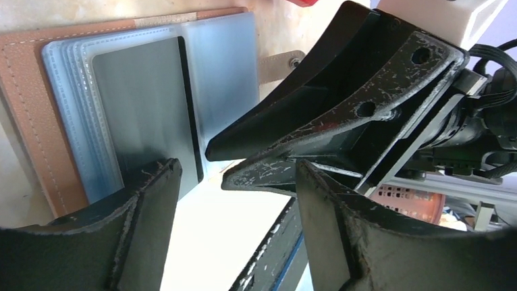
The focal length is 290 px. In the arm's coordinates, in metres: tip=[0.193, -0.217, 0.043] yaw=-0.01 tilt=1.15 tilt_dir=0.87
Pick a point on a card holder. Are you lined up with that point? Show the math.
Card holder: at (19, 102)
Going straight down, the gripper lands at: (235, 166)
Gap right in the image ~ -0.080 m
Gap up in the image ~ 0.032 m
Image right, in the arm's axes = (cos(yaw), sin(yaw)) = (cos(-0.01), sin(-0.01)) = (1.000, -0.010)
Image up, in the arm's axes = (-sin(yaw), cos(yaw)) = (0.010, 1.000)
Move = gap right * image right + gap up * image up = -0.080 * (1.000, -0.010) + 0.032 * (0.010, 1.000) = (-0.080, 0.033) m
New position = tip + move = (0.193, -0.217) + (-0.080, 0.033) = (0.113, -0.184) m
Distance to move = sqrt((-0.080)**2 + 0.033**2) = 0.087 m
Lined up (within 0.02 m)? 0.087 >= 0.02, so no
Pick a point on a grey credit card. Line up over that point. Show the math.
Grey credit card: at (144, 109)
Going straight down, the gripper lands at: (235, 166)
Gap right in the image ~ -0.034 m
Gap up in the image ~ 0.030 m
Image right, in the arm's axes = (cos(yaw), sin(yaw)) = (cos(-0.01), sin(-0.01)) = (1.000, -0.010)
Image up, in the arm's axes = (-sin(yaw), cos(yaw)) = (0.010, 1.000)
Move = gap right * image right + gap up * image up = -0.034 * (1.000, -0.010) + 0.030 * (0.010, 1.000) = (-0.034, 0.030) m
New position = tip + move = (0.193, -0.217) + (-0.034, 0.030) = (0.159, -0.187) m
Distance to move = sqrt((-0.034)**2 + 0.030**2) = 0.045 m
Lined up before the move (within 0.02 m)? 0.045 >= 0.02, so no
